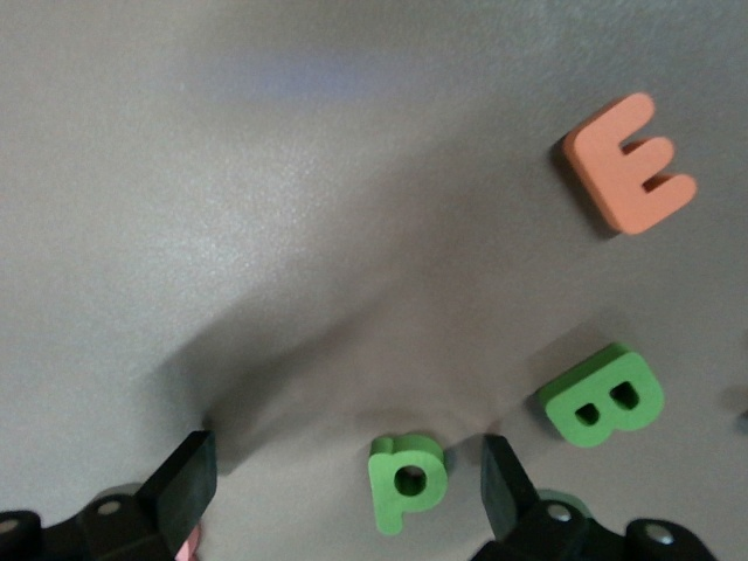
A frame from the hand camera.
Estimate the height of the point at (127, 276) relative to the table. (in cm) 0.0
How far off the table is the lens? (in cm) 12.6
